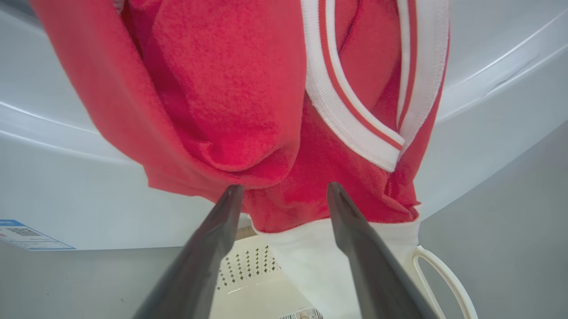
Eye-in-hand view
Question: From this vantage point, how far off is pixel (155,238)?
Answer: Around 281 mm.

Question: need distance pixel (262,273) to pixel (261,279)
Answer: Just about 9 mm.

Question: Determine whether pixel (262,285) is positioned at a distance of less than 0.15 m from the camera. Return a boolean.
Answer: false

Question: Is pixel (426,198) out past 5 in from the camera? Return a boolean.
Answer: true

